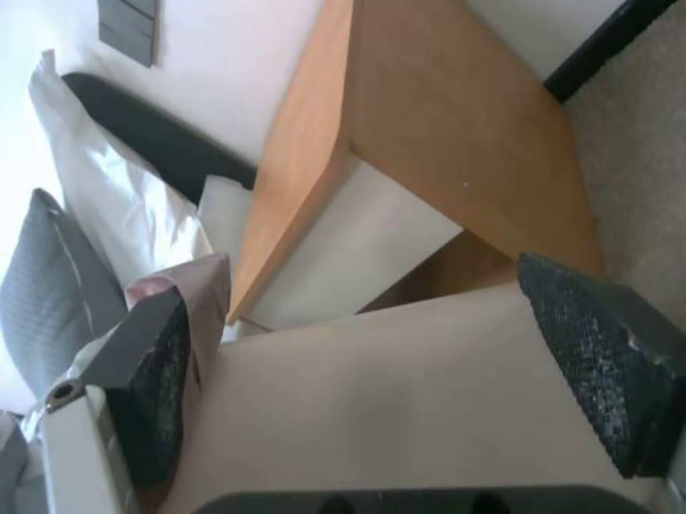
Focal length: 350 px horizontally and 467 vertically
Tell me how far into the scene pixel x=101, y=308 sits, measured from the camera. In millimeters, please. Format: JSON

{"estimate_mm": 660}

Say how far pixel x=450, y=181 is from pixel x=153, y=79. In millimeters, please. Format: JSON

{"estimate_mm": 627}

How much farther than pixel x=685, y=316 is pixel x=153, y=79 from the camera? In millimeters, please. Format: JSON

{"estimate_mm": 267}

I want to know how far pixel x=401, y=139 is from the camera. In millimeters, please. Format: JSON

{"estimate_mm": 344}

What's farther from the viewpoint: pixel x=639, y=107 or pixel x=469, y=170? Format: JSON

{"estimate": "pixel x=639, y=107"}

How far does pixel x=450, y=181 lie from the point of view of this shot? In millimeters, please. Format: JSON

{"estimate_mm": 364}

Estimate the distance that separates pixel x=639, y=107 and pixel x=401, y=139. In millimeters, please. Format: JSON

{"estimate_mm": 443}

